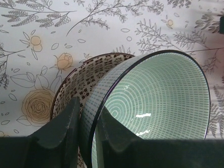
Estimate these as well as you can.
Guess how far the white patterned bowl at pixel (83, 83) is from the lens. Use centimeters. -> 18.3 cm, roughly.
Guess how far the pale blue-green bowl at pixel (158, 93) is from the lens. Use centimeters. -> 18.0 cm, roughly.
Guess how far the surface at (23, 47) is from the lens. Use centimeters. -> 20.0 cm, roughly.
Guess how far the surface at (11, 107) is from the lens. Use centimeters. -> 19.8 cm, roughly.
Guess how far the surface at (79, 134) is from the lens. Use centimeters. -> 12.1 cm, roughly.
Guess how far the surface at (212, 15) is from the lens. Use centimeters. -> 28.4 cm, roughly.
